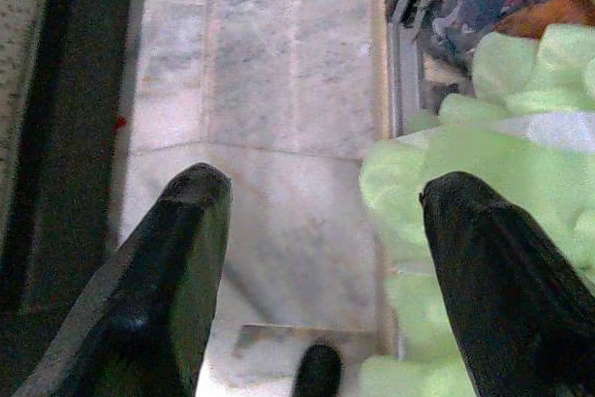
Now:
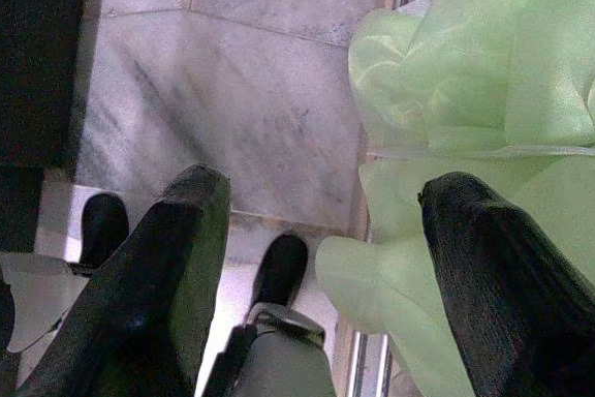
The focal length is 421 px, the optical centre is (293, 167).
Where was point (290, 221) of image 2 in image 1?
[320, 329]
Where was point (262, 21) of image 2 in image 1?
[274, 144]
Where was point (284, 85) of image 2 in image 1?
[300, 198]
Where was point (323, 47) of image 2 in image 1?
[332, 161]
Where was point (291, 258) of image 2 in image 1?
[325, 369]
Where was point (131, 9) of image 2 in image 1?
[157, 146]
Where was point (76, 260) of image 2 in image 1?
hidden
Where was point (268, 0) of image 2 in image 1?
[277, 125]
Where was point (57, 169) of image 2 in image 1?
hidden
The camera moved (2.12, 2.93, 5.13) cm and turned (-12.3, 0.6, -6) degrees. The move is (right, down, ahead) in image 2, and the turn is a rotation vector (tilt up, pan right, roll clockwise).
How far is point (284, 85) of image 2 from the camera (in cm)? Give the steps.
Same point in image 1: (300, 198)
Lens distortion: small
Corrected for the turn = (300, 198) rotated by (12.3, -0.6, 6) degrees = (297, 108)
Parallax in y = 108 − 85 = 23 px
Pixels from centre = 108 − 167 = -59 px
Depth = (focal length × move down − pixels from centre × move ahead) / parallax = (421 × 2.93 − (-59) × 5.13) / 23 = (1233.53 − (-302.67)) / 23 = 1536.2 / 23 = 66.8 cm
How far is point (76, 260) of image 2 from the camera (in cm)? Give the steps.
Same point in image 1: hidden, so can't triangulate
Depth by eye ≈ 66.1 cm
